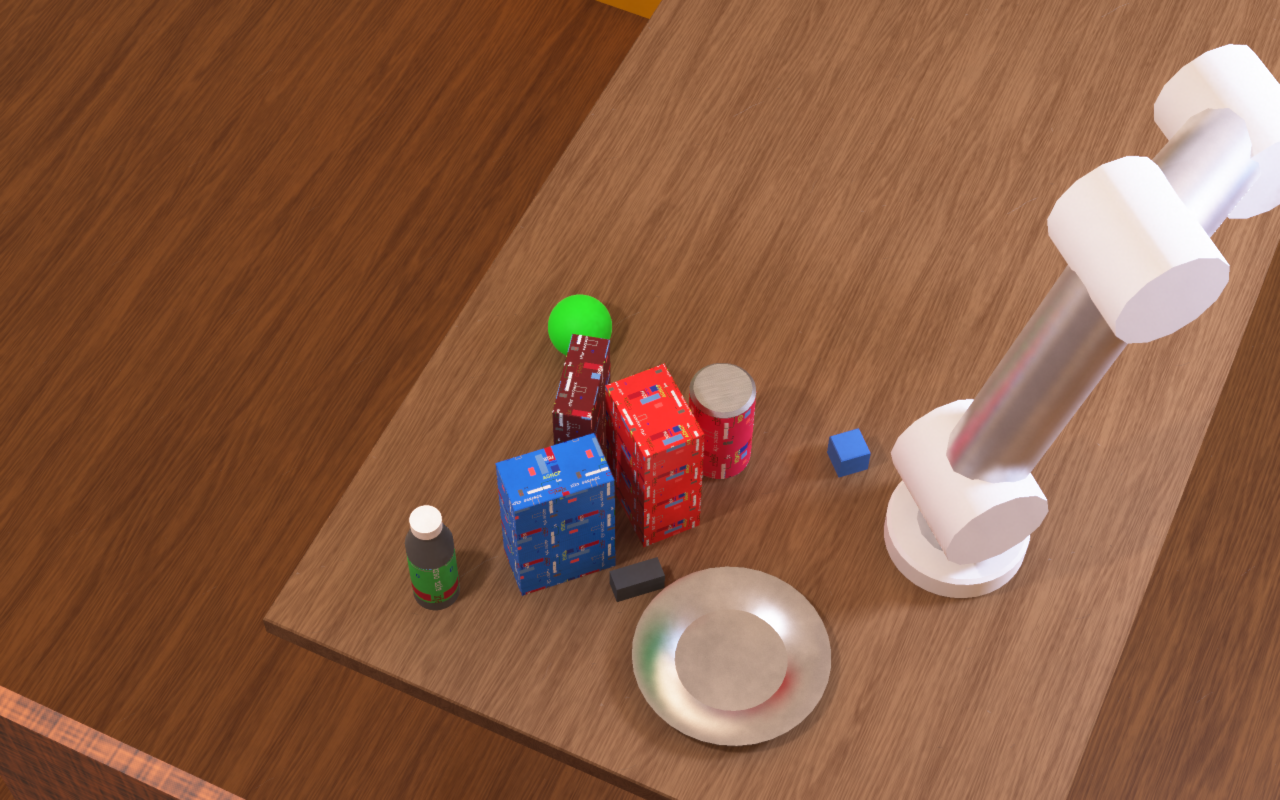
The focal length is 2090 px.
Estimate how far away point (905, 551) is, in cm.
206.0
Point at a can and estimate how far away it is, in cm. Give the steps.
Location: (724, 417)
Edges: (697, 421), (753, 421)
Apparent size = 753 − 697 = 56 px
Actual size ≈ 5.6 cm
Depth = focal length × actual size / apparent size = 2090 × 5.6 / 56 = 209.0 cm
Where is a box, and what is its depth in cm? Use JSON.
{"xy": [654, 454], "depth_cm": 196.4}
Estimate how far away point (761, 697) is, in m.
2.005
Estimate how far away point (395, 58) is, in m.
3.697
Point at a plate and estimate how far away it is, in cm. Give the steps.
Location: (731, 656)
Edges: (632, 656), (830, 656)
Apparent size = 830 − 632 = 198 px
Actual size ≈ 19.1 cm
Depth = focal length × actual size / apparent size = 2090 × 19.1 / 198 = 201.6 cm
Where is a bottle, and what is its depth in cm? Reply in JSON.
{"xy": [431, 560], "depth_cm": 198.0}
